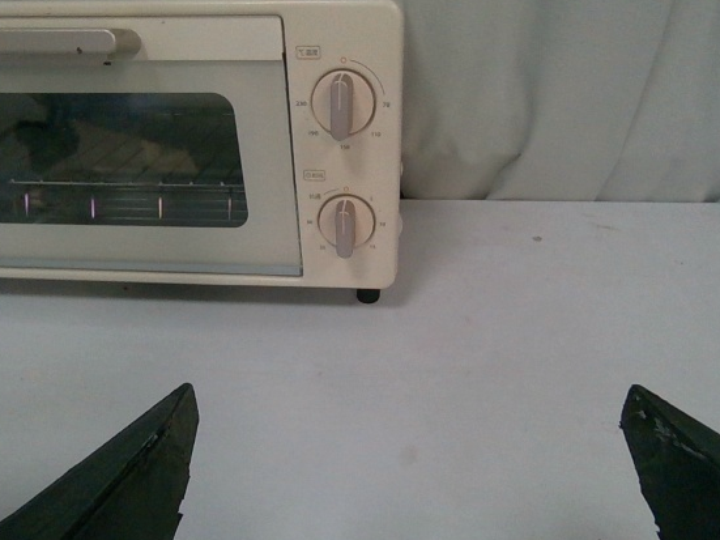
By my estimate, the point at (265, 80) is 289 millimetres from the camera.
The point at (265, 80) lies at a distance from the point at (269, 84) of about 3 millimetres.
Given the point at (107, 319) and the point at (269, 84), the farther one from the lens is the point at (107, 319).
